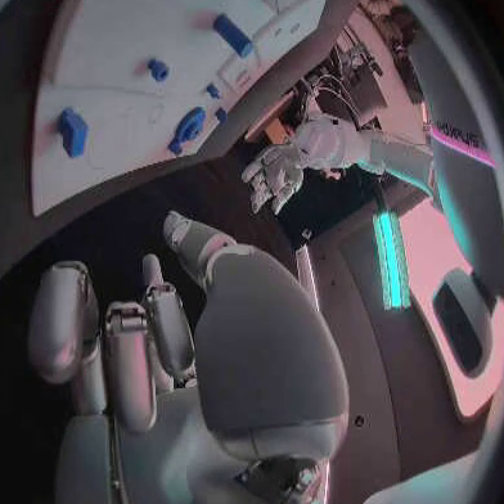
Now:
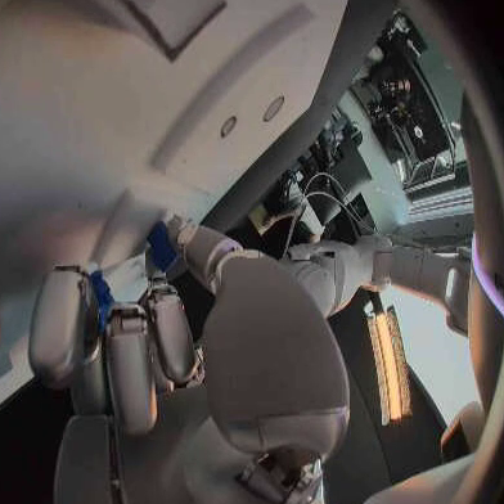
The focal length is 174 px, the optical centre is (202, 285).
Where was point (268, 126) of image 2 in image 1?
[292, 37]
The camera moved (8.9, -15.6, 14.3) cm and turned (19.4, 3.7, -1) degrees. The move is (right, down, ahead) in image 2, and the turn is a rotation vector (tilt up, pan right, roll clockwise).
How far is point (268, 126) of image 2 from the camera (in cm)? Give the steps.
Same point in image 1: (292, 37)
Lens distortion: too large to triangulate
Depth by eye ≈ 12.6 cm
